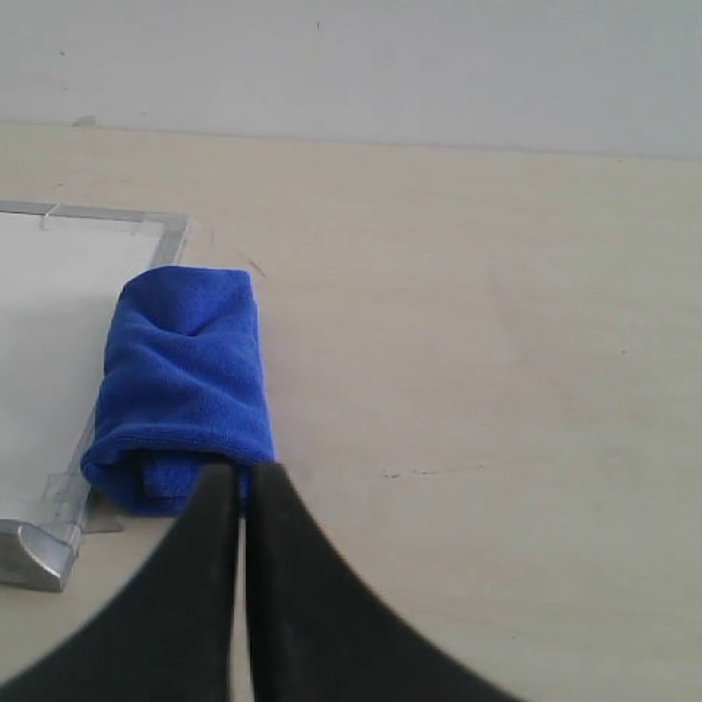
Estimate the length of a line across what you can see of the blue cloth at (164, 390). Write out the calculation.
Physical size ≈ 7.3 cm
Edge pixels: (100, 390), (263, 390)
Apparent size = 263 − 100 = 163 px
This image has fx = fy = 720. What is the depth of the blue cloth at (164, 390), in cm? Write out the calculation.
Distance = focal length × physical size ÷ apparent size = 720 × 7.3 ÷ 163 = 32.2 cm
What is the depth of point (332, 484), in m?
0.335
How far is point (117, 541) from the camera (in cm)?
31.2
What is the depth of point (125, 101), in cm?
65.8
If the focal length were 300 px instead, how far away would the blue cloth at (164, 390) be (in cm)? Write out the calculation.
Distance = focal length × physical size ÷ apparent size = 300 × 7.3 ÷ 163 = 13.4 cm
